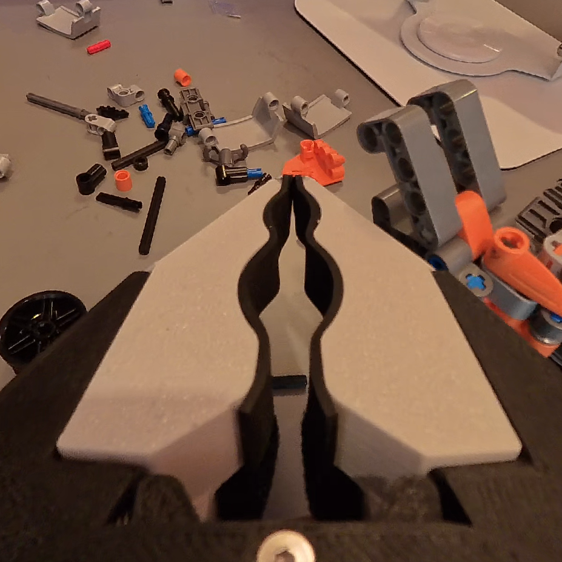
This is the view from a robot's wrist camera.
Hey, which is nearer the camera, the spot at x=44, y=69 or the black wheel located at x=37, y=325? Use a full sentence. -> Comparing the spot at x=44, y=69 and the black wheel located at x=37, y=325, the smaller distance from the camera belongs to the black wheel located at x=37, y=325.
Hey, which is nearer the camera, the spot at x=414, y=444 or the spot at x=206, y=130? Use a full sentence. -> Comparing the spot at x=414, y=444 and the spot at x=206, y=130, the smaller distance from the camera belongs to the spot at x=414, y=444.
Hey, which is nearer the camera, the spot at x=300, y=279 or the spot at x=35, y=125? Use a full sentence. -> Comparing the spot at x=300, y=279 and the spot at x=35, y=125, the smaller distance from the camera belongs to the spot at x=300, y=279.
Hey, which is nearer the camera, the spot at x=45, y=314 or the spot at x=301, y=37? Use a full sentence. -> Comparing the spot at x=45, y=314 and the spot at x=301, y=37, the smaller distance from the camera belongs to the spot at x=45, y=314.
